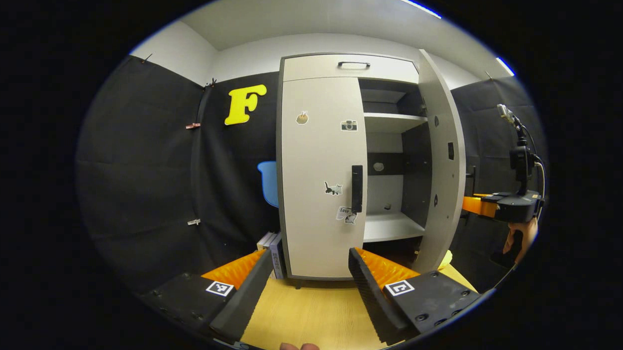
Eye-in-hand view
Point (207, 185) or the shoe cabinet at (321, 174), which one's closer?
the shoe cabinet at (321, 174)
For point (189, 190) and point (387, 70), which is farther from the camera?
point (189, 190)
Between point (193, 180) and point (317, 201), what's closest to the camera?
point (317, 201)
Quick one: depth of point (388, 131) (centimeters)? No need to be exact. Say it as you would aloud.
sixty-five centimetres
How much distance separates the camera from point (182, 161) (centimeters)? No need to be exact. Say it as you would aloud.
seventy-six centimetres
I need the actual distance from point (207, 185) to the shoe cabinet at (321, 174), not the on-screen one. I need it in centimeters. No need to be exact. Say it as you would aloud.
eighty-six centimetres
